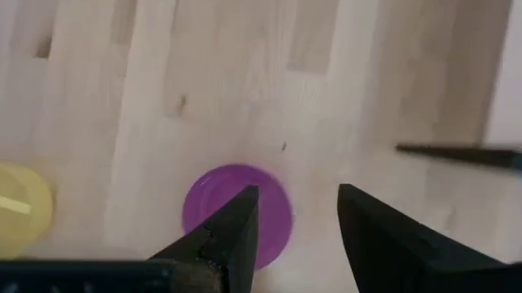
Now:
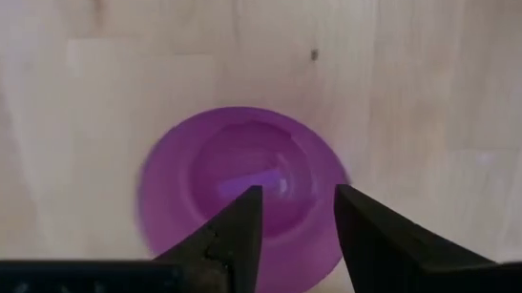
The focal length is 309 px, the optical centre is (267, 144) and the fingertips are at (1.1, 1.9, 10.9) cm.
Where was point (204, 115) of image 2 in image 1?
[223, 168]
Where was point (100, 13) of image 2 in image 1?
[183, 107]
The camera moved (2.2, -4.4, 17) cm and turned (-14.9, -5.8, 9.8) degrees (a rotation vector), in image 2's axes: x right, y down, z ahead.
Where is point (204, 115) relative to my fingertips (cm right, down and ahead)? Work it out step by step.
Match in image 1: (223, 168)
Lens distortion: small
With the camera's turn undone = (223, 168) rotated by (14.9, 5.8, -9.8) degrees = (252, 92)
Disparity in x = 252 - 204 = 48 px
Pixels from centre = 252 - 267 = -15 px
Depth = (focal length · move right - pixels from centre · move ahead) / disparity = (309 · 2.2 - (-15) · 17) / 48 = (679.8 - (-255)) / 48 = 934.8 / 48 = 19.5 cm
Right of the camera = (x - centre x) · depth / focal length = (204 - 267) · 19.5 / 309 = -4.0 cm
Down from the camera = (y - centre y) · depth / focal length = (115 - 144) · 19.5 / 309 = -1.8 cm
From the fingertips = (right, down, depth) - fingertips = (-4.0, -1.8, 19.5) - (1.1, 1.9, 10.9) = (-5.1, -3.7, 8.6) cm
Is that point where the fingertips would close? no
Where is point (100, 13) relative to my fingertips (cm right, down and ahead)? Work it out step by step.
Match in image 1: (183, 107)
Lens distortion: small
With the camera's turn undone = (183, 107) rotated by (14.9, 5.8, -9.8) degrees = (199, 36)
Disparity in x = 199 - 100 = 99 px
Pixels from centre = 199 - 267 = -68 px
Depth = (focal length · move right - pixels from centre · move ahead) / disparity = (309 · 2.2 - (-68) · 17) / 99 = (679.8 - (-1156)) / 99 = 1835.8 / 99 = 18.5 cm
Right of the camera = (x - centre x) · depth / focal length = (100 - 267) · 18.5 / 309 = -10.0 cm
Down from the camera = (y - centre y) · depth / focal length = (13 - 144) · 18.5 / 309 = -7.8 cm
From the fingertips = (right, down, depth) - fingertips = (-10.0, -7.8, 18.5) - (1.1, 1.9, 10.9) = (-11.1, -9.7, 7.6) cm
Is that point where the fingertips would close? no
